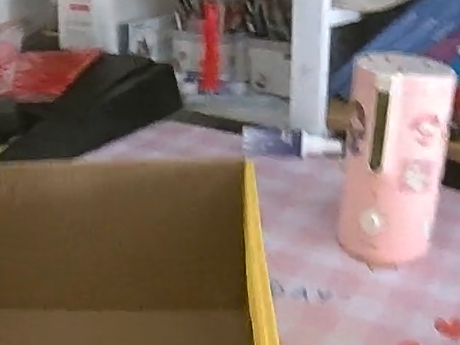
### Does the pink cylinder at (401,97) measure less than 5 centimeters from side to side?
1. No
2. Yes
1. No

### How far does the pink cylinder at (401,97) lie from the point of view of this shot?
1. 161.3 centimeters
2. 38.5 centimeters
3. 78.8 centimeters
2. 38.5 centimeters

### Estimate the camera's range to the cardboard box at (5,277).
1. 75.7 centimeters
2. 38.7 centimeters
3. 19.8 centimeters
2. 38.7 centimeters

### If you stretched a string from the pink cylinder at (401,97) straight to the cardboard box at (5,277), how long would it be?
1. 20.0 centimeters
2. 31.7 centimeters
2. 31.7 centimeters

